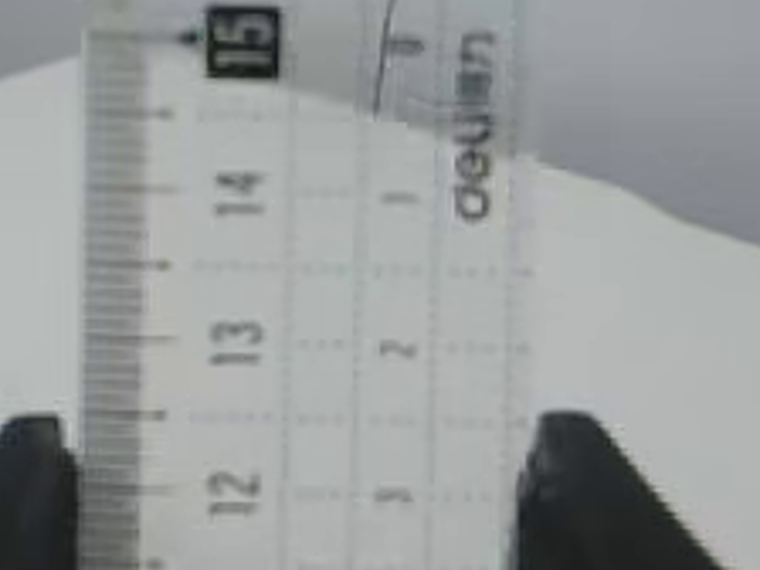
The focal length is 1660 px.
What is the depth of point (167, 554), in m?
0.107
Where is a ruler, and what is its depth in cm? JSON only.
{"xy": [310, 208], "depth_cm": 10.5}
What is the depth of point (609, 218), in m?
1.046
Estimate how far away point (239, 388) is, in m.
0.106
